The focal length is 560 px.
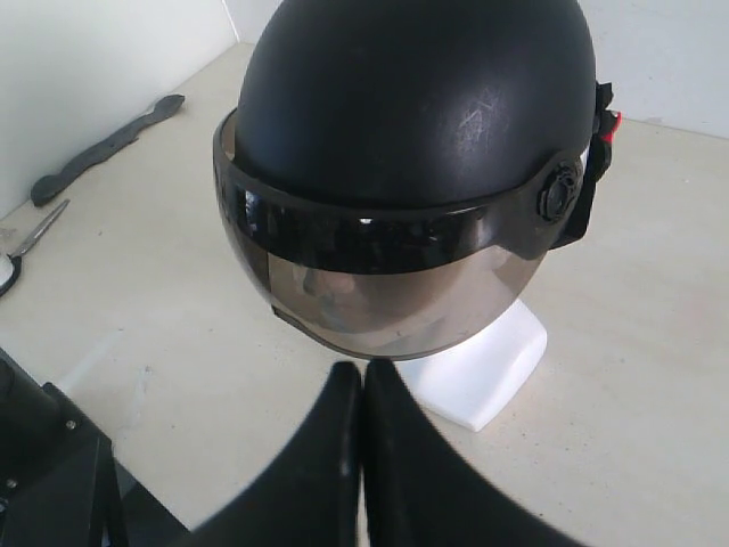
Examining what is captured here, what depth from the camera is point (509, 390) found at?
20.47 inches

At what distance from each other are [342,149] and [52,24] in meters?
0.83

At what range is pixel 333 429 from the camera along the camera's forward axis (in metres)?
0.09

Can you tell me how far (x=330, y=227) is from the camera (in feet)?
0.77

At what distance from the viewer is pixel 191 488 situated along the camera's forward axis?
1.766ft

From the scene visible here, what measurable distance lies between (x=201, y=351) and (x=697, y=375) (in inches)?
19.92

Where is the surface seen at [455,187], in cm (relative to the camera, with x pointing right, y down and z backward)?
(3.9, -2.6, -23.8)

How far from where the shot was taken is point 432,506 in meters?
0.07

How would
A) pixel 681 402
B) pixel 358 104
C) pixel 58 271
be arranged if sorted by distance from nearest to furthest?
pixel 358 104 → pixel 681 402 → pixel 58 271

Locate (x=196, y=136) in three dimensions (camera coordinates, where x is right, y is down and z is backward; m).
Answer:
(-0.280, -0.191, -0.950)

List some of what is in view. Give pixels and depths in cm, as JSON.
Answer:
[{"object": "long black strip", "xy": [108, 148], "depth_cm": 96.9}, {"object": "helmet", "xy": [422, 103], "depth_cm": 23.5}]

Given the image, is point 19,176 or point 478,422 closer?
point 478,422

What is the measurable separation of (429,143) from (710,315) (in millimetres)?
454

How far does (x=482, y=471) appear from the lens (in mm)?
494

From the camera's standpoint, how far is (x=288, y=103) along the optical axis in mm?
255

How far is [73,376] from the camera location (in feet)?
2.16

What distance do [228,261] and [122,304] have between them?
0.14 meters

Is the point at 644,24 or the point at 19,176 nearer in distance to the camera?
the point at 644,24
